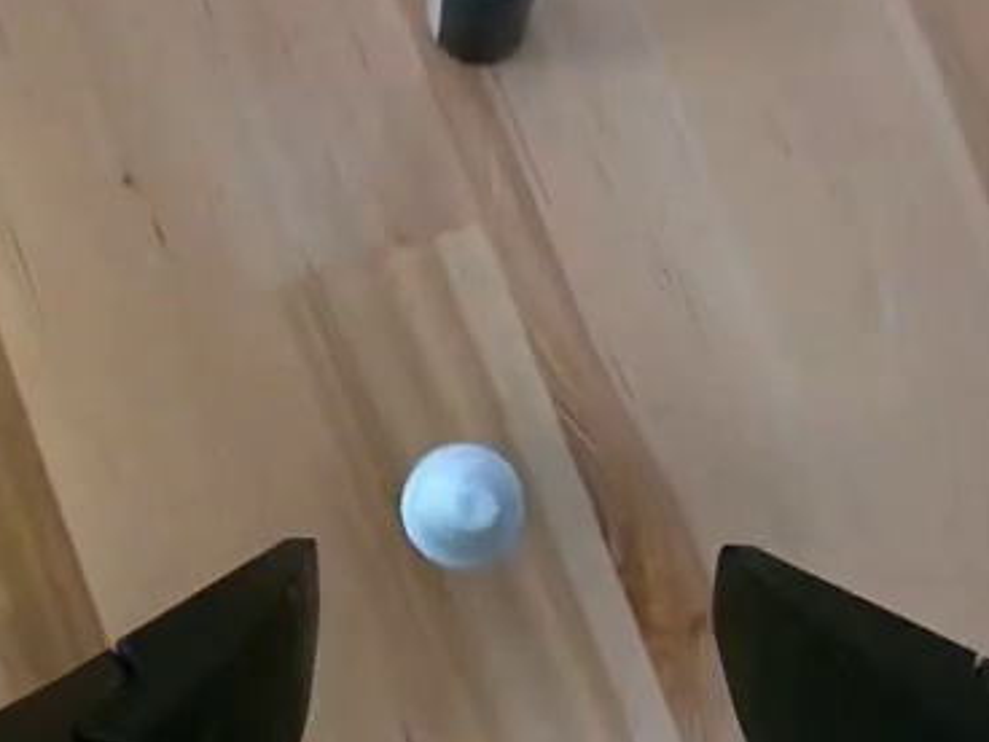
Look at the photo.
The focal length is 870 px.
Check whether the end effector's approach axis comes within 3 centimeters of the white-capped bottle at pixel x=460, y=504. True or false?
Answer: True
